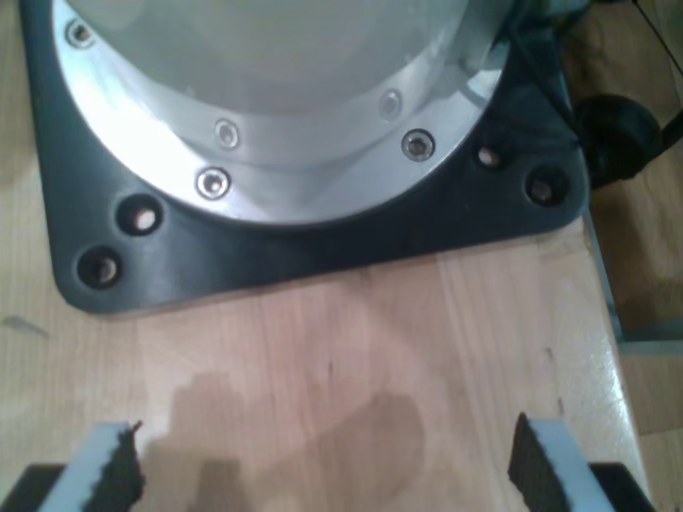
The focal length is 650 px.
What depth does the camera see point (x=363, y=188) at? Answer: 165 millimetres
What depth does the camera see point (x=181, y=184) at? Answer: 165 millimetres
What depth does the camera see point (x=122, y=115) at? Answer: 167 millimetres
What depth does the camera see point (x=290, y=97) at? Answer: 136 millimetres
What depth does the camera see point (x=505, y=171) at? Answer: 177 millimetres
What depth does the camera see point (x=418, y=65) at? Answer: 151 millimetres
